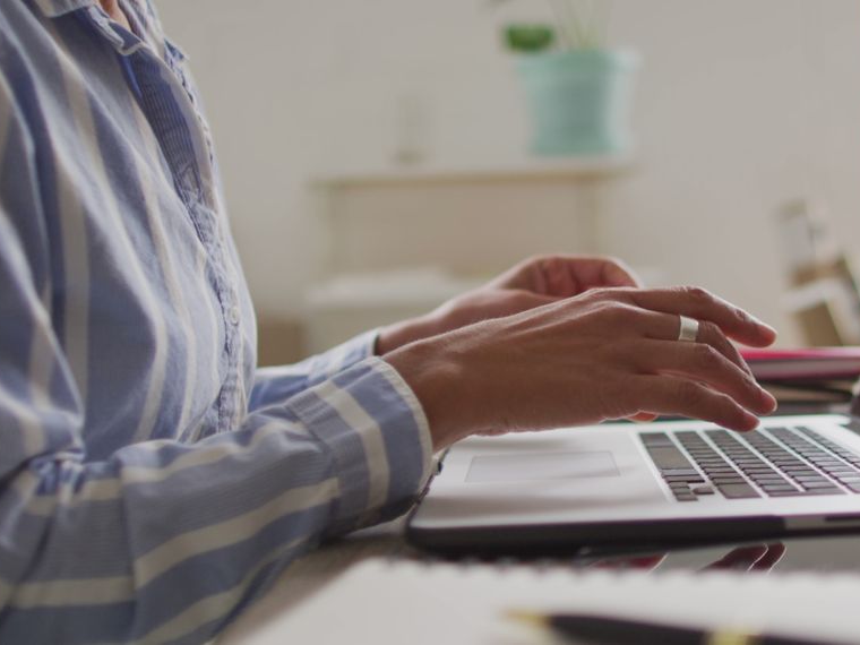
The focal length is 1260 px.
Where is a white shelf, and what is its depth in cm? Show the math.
Pixel: (486, 171)
Opposite edges: (317, 181), (633, 164)
Apparent size = √((633 − 317)² + (181 − 164)²) = 316 px
True size ≈ 36.9 cm
Depth = focal length × true size / apparent size = 1260 × 36.9 / 316 = 147.1 cm
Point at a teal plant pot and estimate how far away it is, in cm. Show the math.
Pixel: (578, 102)
Opposite edges: (524, 86), (629, 115)
Apparent size = √((629 − 524)² + (115 − 86)²) = 109 px
True size ≈ 12.5 cm
Depth = focal length × true size / apparent size = 1260 × 12.5 / 109 = 144.5 cm
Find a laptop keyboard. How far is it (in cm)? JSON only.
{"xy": [763, 465], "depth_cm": 56.3}
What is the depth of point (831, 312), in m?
1.18
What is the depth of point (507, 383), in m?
0.53
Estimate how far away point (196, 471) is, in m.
0.50
